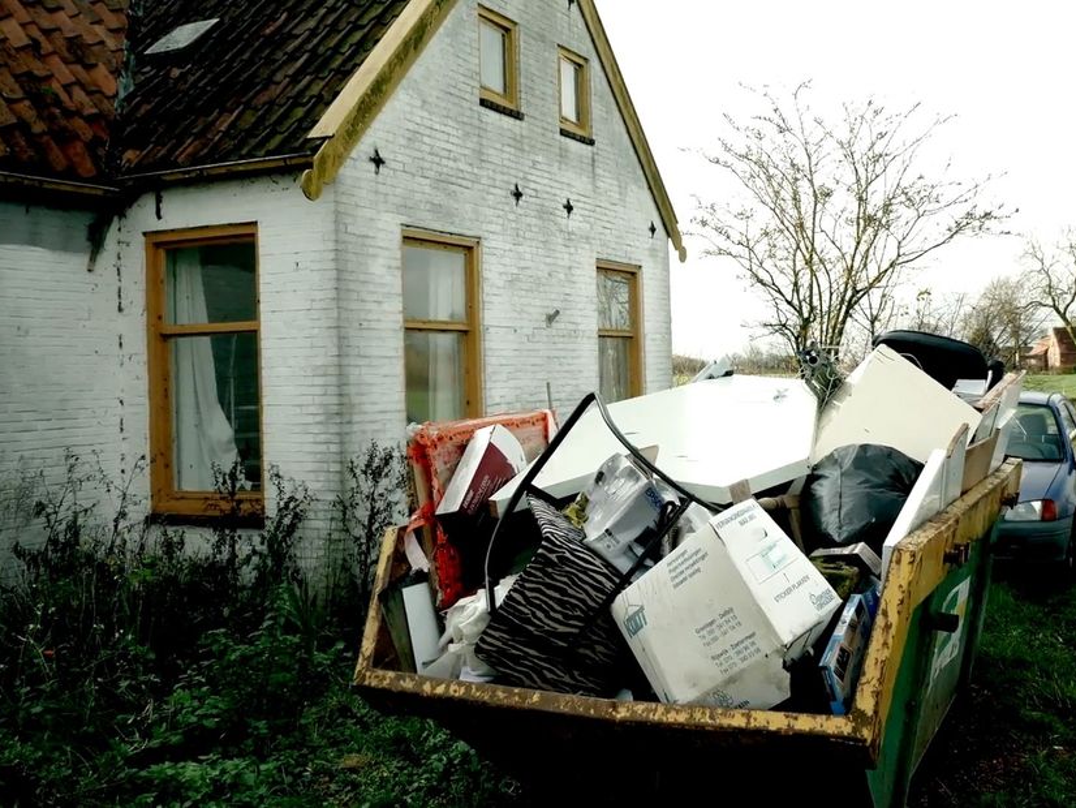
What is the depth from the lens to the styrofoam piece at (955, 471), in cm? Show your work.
Edges: (958, 428), (950, 504)
True span parallel to the image plane: about 30.4 cm
Span in pixels = sqrt((958 - 950)^2 + (504 - 428)^2) = 76 px
Focal length: about 930 px
Depth = focal length * true span / span in pixels = 930 * 30.4 / 76 = 372.0 cm
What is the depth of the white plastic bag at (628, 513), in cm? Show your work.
Edges: (651, 475), (592, 549)
True span parallel to the image plane: about 30.7 cm
Span in pixels = sqrt((651 - 592)^2 + (549 - 475)^2) = 95 px
Depth = focal length * true span / span in pixels = 930 * 30.7 / 95 = 300.5 cm
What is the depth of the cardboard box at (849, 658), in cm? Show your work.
Edges: (870, 587), (833, 715)
True span parallel to the image plane: about 36.5 cm
Span in pixels = sqrt((870 - 833)^2 + (715 - 587)^2) = 133 px
Depth = focal length * true span / span in pixels = 930 * 36.5 / 133 = 255.2 cm
